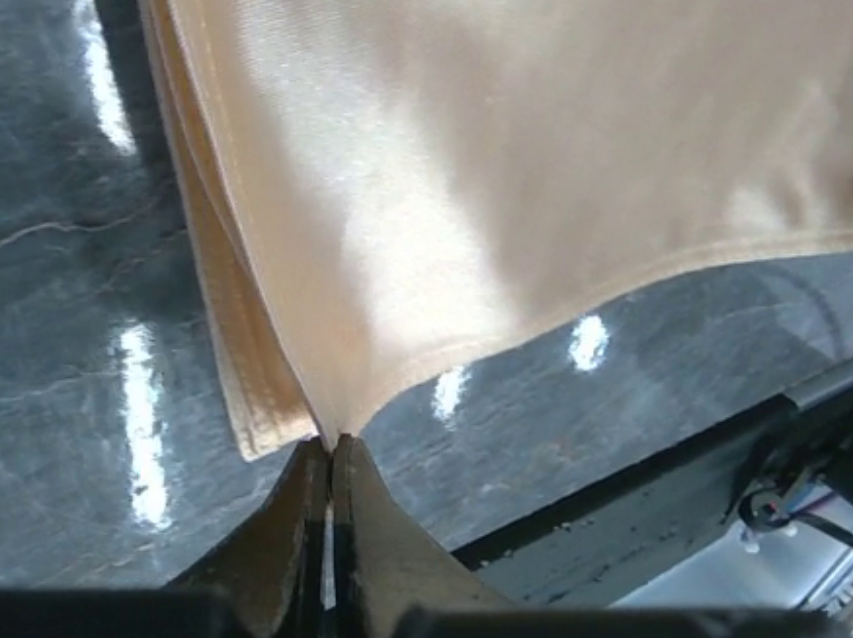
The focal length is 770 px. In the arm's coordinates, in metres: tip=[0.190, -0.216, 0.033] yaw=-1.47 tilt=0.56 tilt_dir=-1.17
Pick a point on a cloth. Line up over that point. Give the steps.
Cloth: at (469, 116)
Spot straight below the gripper: (268, 375)
Error right in the image ~ 0.049 m
Error up in the image ~ 0.047 m
Image right, in the arm's axes = (cos(yaw), sin(yaw)) = (cos(-1.47), sin(-1.47)) = (0.101, -0.995)
Image up, in the arm's axes = (-sin(yaw), cos(yaw)) = (0.995, 0.101)
Move = error right * image right + error up * image up = 0.049 * (0.101, -0.995) + 0.047 * (0.995, 0.101) = (0.052, -0.044) m
Goal = tip + move = (0.190, -0.216) + (0.052, -0.044) = (0.242, -0.260) m
Distance to move = sqrt(0.052**2 + (-0.044)**2) = 0.068 m
Lined up to begin with (within 0.02 m)? 0.068 >= 0.02, so no
